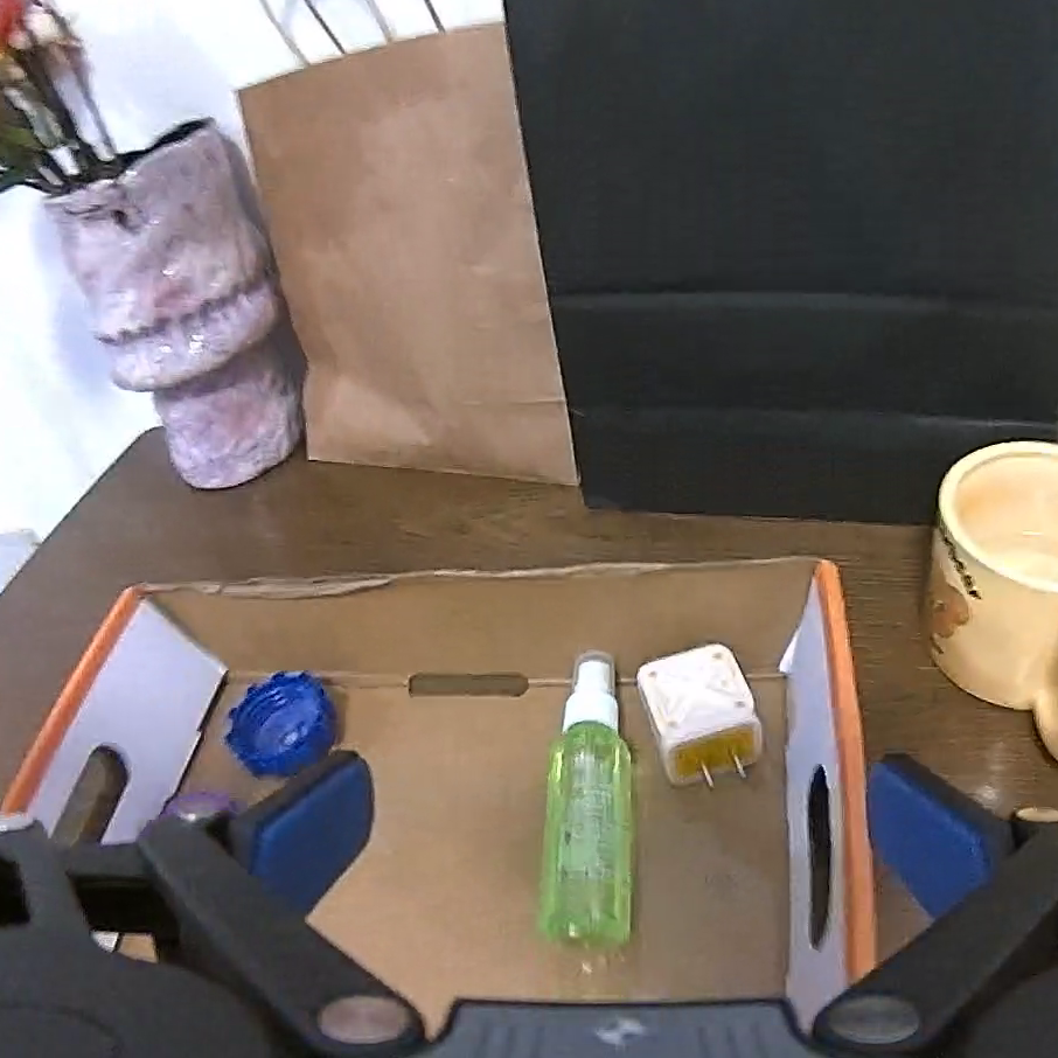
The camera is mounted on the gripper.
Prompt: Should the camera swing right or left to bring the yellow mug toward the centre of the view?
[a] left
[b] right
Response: [b]

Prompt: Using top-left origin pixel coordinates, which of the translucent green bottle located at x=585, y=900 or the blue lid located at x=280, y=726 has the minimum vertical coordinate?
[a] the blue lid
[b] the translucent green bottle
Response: [a]

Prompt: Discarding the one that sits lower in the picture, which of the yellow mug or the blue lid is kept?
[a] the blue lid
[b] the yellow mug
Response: [b]

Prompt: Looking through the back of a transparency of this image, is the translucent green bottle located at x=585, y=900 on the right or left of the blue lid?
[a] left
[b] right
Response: [a]

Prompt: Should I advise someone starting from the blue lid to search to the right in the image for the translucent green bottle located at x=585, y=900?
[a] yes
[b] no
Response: [a]

